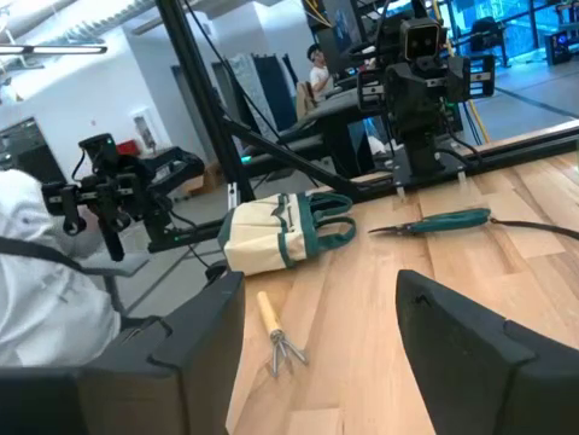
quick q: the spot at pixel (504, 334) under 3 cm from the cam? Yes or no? No
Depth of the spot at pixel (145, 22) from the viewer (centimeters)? Approximately 476.5 cm.
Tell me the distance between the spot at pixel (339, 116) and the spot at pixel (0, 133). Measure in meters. ~5.273 m
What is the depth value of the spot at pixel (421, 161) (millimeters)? Depth: 713 mm.
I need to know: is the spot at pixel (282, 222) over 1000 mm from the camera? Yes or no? No
